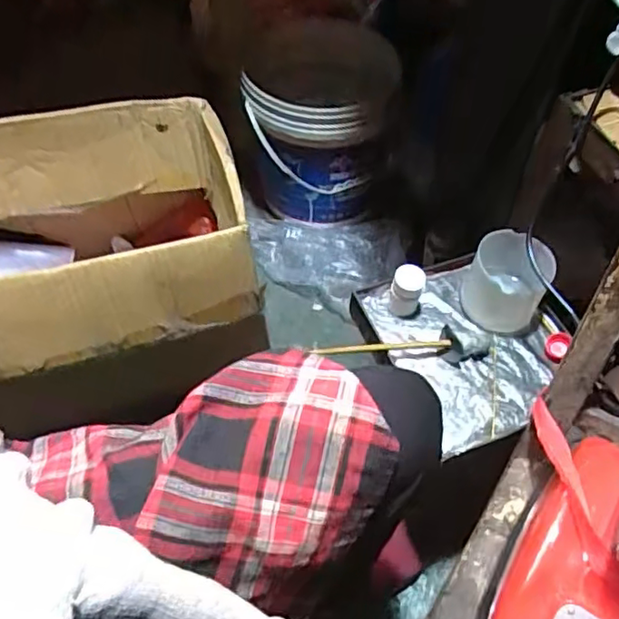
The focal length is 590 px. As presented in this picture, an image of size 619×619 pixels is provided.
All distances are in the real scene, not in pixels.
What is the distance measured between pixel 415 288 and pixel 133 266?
0.307 m

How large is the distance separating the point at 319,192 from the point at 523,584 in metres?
0.750

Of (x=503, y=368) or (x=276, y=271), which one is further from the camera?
(x=276, y=271)

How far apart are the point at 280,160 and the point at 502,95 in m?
0.553

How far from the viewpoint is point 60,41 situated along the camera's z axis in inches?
45.24

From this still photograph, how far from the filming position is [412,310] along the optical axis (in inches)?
27.29

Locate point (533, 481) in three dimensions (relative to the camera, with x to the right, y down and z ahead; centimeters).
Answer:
(21.5, 16.6, 53.8)

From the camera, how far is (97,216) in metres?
0.976

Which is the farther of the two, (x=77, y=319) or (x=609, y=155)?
(x=77, y=319)

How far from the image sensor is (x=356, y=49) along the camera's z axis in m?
1.092

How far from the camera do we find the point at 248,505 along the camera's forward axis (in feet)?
1.220

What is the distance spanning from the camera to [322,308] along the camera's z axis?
1.045 metres

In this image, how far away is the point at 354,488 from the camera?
38.3 centimetres

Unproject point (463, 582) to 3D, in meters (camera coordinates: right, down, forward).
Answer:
(0.134, 0.238, 0.489)

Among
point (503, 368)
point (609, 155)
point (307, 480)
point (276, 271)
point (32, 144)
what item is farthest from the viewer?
point (276, 271)

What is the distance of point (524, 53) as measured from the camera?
1137 mm

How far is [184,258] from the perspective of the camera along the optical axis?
2.193ft

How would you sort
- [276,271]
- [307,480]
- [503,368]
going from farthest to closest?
1. [276,271]
2. [503,368]
3. [307,480]

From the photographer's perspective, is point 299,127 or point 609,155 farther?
point 299,127

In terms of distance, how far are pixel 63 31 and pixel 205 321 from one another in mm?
733

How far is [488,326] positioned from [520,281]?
2.99 inches

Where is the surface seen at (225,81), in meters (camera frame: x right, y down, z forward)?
(-0.167, -0.471, 1.293)

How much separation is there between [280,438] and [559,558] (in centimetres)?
24.6
